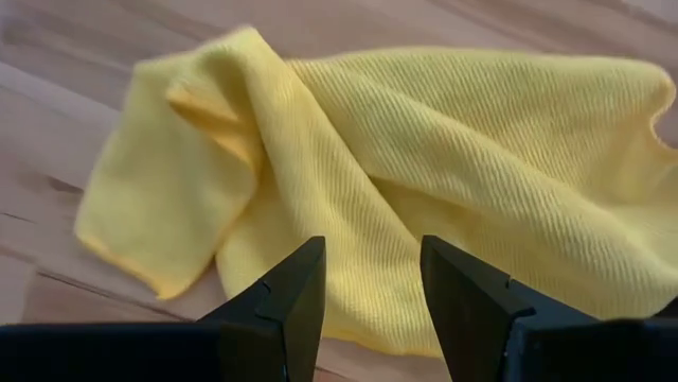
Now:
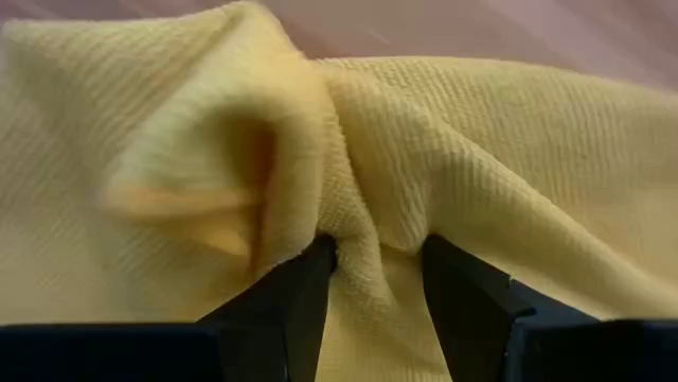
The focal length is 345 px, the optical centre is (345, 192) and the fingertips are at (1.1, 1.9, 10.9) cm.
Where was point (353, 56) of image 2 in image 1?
[317, 58]
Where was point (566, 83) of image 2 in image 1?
[449, 56]
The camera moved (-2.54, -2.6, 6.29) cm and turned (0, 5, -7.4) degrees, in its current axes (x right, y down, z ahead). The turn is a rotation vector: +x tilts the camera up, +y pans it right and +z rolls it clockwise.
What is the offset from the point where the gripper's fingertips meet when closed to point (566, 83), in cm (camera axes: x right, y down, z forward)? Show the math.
Same point in image 1: (449, 56)
Lens distortion: small
With the camera's turn undone = (449, 56) rotated by (0, -5, 7.4) degrees = (433, 72)
Disparity in x = 433 - 566 = -133 px
Pixels from centre = 433 - 345 = 88 px
Depth = (focal length * move right - pixels from centre * move ahead) / disparity = (345 * (-2.54) - 88 * 6.29) / (-133) = (-876.3 - 553.52) / (-133) = -1429.82 / (-133) = 10.8 cm
Right of the camera = (x - centre x) * depth / focal length = (566 - 345) * 10.8 / 345 = 6.9 cm
Down from the camera = (y - centre y) * depth / focal length = (83 - 192) * 10.8 / 345 = -3.4 cm
From the fingertips = (right, down, depth) - fingertips = (6.9, -3.4, 10.8) - (1.1, 1.9, 10.9) = (5.8, -5.3, -0.1) cm
Between the fingers? no
